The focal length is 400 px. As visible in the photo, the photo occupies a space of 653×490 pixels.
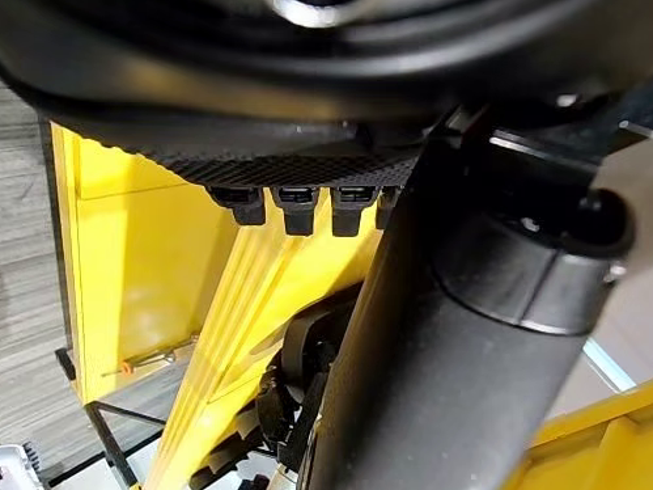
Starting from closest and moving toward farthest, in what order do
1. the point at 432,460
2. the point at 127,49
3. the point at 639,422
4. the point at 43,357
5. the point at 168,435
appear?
the point at 127,49, the point at 432,460, the point at 639,422, the point at 168,435, the point at 43,357

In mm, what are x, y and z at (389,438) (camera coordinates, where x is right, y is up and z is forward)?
(11, -35, 69)

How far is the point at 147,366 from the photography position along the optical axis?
120.2 cm

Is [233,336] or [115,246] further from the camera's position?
[115,246]

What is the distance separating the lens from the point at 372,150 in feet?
0.22

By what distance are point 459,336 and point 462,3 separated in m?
0.04

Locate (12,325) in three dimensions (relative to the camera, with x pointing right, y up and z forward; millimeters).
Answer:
(-824, -213, 1050)

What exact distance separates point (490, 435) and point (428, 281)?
0.03 m

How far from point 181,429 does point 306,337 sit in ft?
1.18

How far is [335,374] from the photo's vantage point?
88 millimetres

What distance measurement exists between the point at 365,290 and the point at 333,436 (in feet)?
0.11

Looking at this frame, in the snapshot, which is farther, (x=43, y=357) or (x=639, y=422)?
(x=43, y=357)

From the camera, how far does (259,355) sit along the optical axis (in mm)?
484

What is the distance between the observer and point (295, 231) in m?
0.19

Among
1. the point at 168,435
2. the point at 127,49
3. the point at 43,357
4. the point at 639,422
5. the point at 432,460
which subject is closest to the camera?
the point at 127,49

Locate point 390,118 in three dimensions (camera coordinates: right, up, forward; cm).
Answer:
(0.9, 1.7, 5.5)

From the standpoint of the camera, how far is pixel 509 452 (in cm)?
6.8

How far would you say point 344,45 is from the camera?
0.152 ft

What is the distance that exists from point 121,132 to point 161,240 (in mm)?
825

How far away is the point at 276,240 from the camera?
289mm

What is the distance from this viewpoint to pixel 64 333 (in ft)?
3.96

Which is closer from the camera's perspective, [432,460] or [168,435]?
[432,460]

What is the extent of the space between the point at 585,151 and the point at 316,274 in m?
0.32
